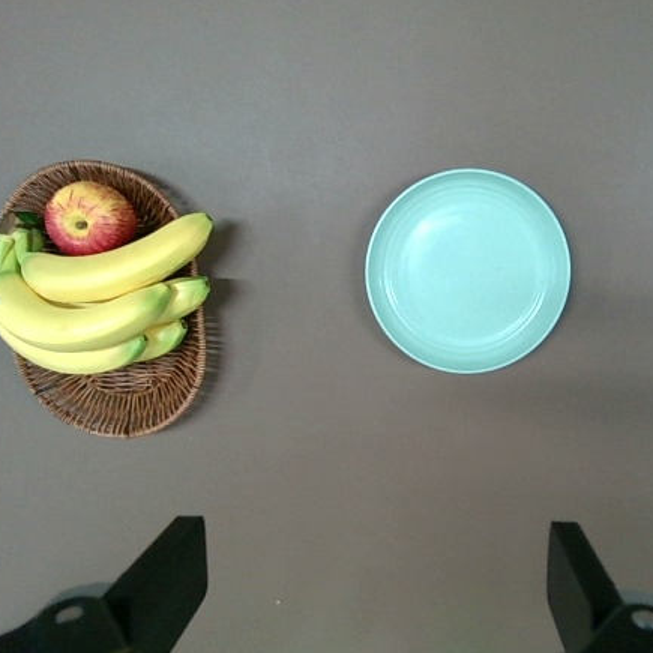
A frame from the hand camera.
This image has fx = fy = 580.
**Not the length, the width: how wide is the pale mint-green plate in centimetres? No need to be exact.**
20 cm

